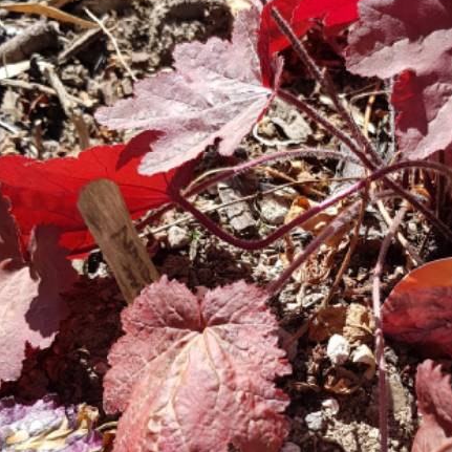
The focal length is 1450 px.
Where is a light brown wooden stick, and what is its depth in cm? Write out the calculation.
Location: (116, 237)
Edges: (91, 183), (141, 291)
Size in the image = sqrt((141 - 91)^2 + (291 - 183)^2) = 119 px
Actual size ≈ 4.4 cm
Depth = focal length * actual size / size in the image = 1450 * 4.4 / 119 = 53.6 cm
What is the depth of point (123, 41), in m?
0.74
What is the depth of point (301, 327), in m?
0.58
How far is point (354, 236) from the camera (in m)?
0.61
